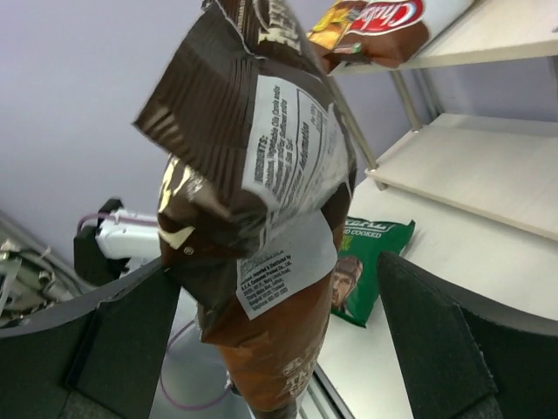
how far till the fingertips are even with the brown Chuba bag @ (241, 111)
Around 1.5 centimetres.

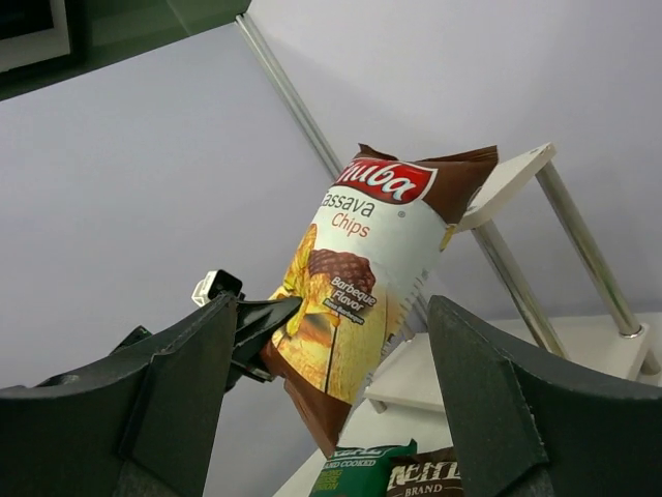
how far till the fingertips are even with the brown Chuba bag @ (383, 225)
Around 15.3 centimetres.

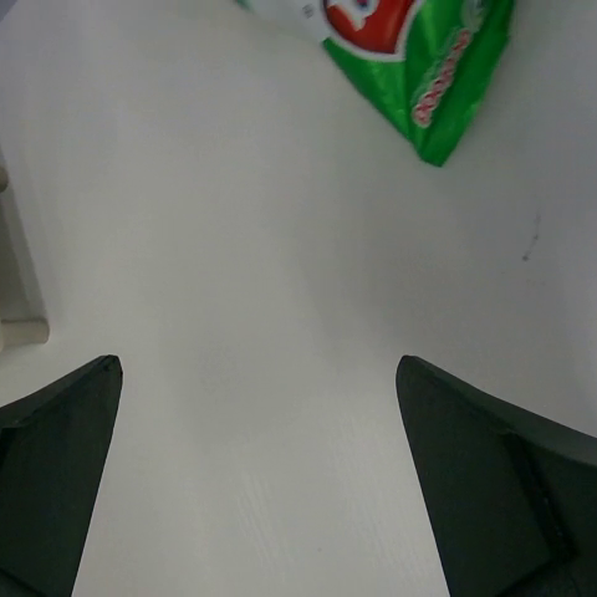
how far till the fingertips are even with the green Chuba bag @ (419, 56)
Around 15.2 centimetres.

